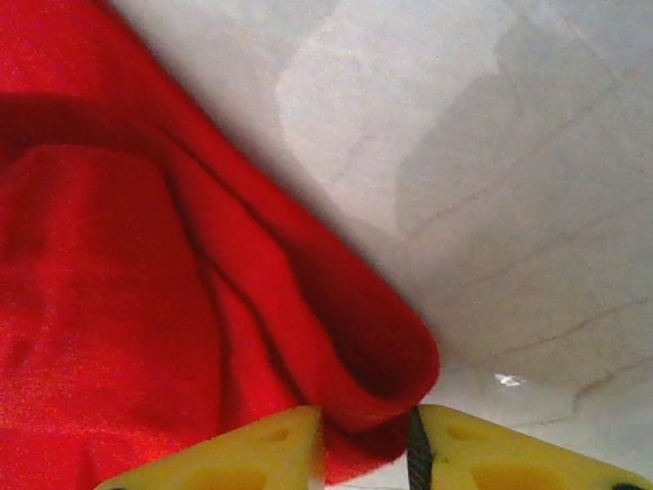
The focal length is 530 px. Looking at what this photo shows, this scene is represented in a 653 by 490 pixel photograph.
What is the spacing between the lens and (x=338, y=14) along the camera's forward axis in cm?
7.4

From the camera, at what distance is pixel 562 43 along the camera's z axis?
0.203 ft

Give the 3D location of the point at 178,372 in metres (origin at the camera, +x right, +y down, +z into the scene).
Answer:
(-0.029, 0.025, 0.107)

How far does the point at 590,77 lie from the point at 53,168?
0.089 m

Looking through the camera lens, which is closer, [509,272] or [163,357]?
[509,272]

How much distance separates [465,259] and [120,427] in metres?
0.077

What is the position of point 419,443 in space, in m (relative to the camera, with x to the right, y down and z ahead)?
(0.014, 0.030, 0.079)

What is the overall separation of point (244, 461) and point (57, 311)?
53mm

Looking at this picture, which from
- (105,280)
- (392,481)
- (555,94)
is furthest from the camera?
(392,481)

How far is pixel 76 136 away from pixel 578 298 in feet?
0.309

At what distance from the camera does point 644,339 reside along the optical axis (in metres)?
0.076

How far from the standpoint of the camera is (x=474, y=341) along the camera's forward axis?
3.60 inches

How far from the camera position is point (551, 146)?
0.225ft

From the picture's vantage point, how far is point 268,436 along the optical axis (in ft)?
0.260

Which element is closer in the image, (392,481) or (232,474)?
(232,474)

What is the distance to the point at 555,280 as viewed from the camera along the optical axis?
78mm

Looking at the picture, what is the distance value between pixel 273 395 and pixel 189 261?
3.1cm

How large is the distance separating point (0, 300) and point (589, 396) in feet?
0.361

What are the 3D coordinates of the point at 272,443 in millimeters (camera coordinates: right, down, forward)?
(-8, 28, 76)

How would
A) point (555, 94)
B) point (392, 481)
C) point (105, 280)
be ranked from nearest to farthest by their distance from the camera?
point (555, 94) < point (105, 280) < point (392, 481)

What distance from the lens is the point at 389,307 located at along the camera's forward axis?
0.092 meters

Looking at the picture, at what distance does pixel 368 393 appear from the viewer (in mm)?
95

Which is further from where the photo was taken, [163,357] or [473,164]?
[163,357]
